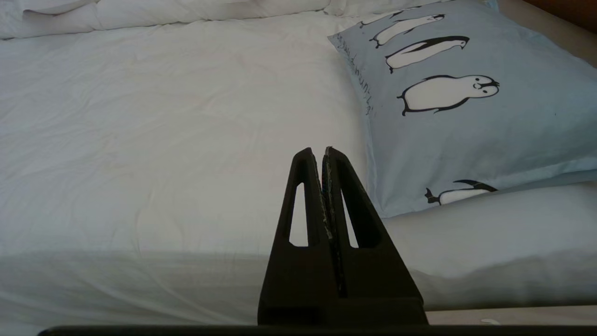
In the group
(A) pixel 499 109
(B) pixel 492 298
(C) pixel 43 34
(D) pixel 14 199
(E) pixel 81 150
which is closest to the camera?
(A) pixel 499 109

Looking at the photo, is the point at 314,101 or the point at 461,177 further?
the point at 314,101

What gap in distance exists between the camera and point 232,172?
1.641 ft

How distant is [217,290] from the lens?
0.445 metres

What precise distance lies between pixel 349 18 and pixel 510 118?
814mm

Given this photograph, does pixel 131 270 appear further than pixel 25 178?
No

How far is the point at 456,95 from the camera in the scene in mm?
378

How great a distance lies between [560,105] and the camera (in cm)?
34.1

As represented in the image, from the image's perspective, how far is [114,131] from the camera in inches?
24.19

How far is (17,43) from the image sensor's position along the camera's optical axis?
3.501ft

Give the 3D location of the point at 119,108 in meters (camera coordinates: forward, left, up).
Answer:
(0.684, 0.412, 0.140)

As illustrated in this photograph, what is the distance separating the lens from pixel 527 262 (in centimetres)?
38.5

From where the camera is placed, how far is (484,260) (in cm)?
38.9

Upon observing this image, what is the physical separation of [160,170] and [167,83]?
0.354 m

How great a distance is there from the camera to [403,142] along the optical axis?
1.227 ft

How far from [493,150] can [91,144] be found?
682 mm

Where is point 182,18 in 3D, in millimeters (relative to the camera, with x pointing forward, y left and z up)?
(1115, 438, 565)

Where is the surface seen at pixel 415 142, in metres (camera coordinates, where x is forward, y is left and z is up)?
(0.369, -0.144, 0.034)

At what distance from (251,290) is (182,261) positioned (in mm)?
107

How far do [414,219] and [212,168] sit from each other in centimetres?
33.0

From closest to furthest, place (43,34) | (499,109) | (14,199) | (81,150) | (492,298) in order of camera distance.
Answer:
(499,109) → (492,298) → (14,199) → (81,150) → (43,34)

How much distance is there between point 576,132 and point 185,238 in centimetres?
50.9

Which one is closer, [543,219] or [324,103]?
[543,219]
